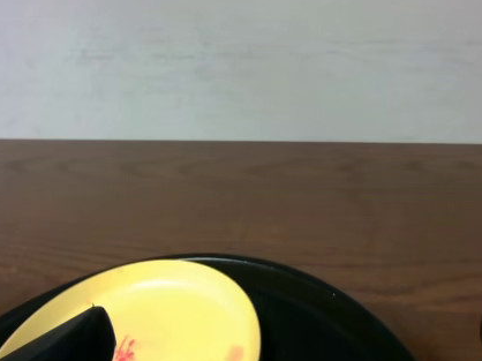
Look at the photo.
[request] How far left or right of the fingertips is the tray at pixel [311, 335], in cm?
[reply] Around 1.9cm to the right.
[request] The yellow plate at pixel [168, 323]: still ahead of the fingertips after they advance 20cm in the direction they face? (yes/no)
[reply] No
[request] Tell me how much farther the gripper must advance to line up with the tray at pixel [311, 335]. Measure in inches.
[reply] Close to 5.7in.
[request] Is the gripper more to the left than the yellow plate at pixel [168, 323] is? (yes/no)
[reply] No
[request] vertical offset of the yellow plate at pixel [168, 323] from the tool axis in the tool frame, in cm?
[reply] It's 14.7cm down in the gripper's frame.
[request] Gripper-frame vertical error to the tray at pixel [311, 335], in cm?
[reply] Shift 14.7cm down.
